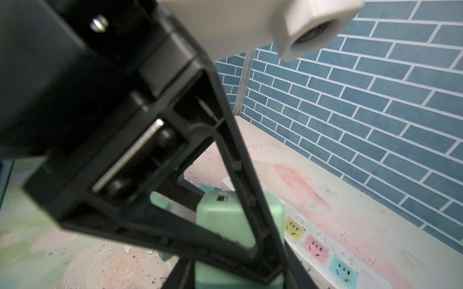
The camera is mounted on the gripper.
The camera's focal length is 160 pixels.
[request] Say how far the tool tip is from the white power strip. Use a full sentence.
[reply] The white power strip sits 9.4 in from the gripper's fingertips.
